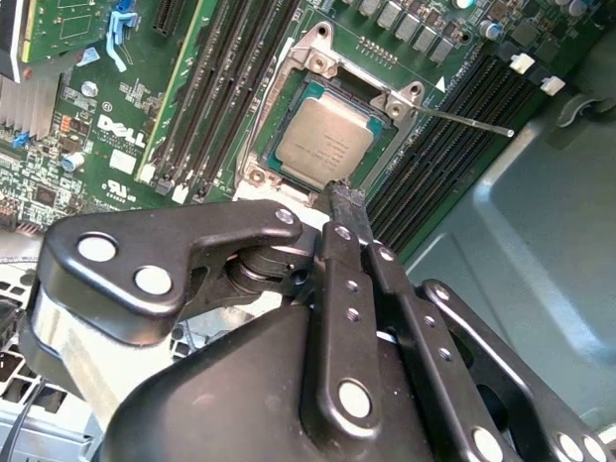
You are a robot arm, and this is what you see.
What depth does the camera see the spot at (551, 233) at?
About 175 millimetres.
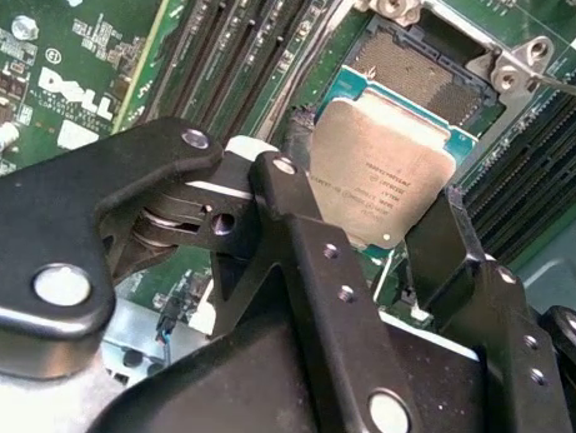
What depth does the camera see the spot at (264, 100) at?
About 173 millimetres.
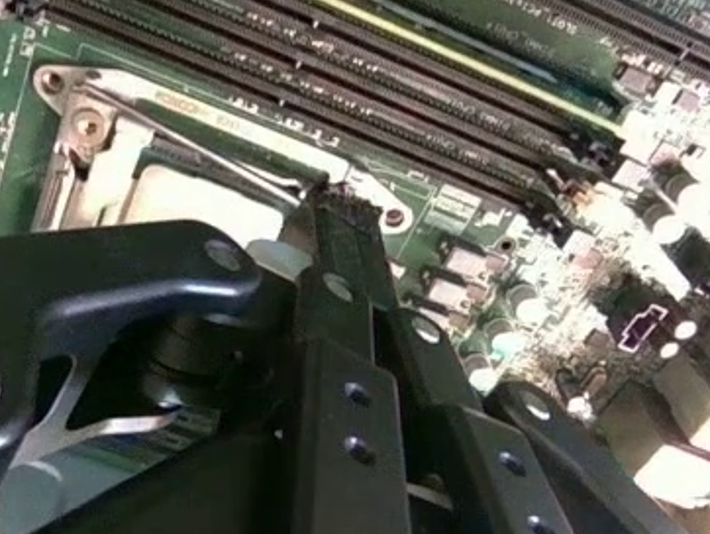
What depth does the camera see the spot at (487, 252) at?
About 217 millimetres.
